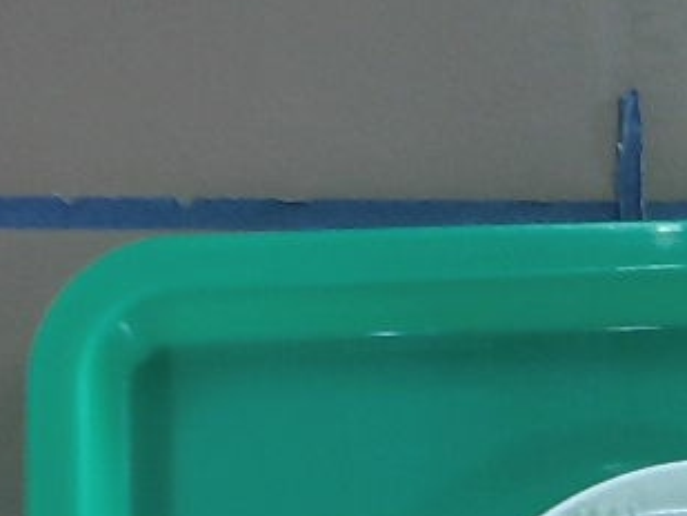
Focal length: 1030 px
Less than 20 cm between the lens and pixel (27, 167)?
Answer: No.
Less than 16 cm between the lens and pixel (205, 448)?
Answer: No.
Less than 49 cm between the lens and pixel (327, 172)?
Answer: Yes.
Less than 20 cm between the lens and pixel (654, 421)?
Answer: No.
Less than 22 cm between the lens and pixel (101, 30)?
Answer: No.
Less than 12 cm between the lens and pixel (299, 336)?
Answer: No.
